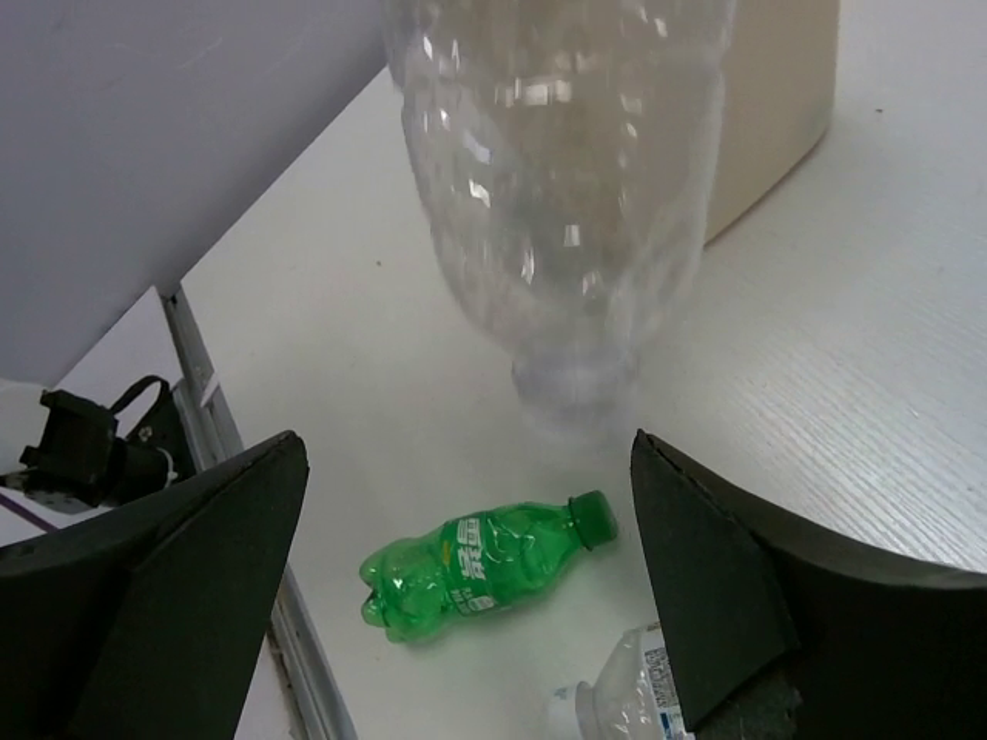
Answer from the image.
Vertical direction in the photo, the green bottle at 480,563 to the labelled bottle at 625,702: down.
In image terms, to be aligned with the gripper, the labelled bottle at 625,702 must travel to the left.
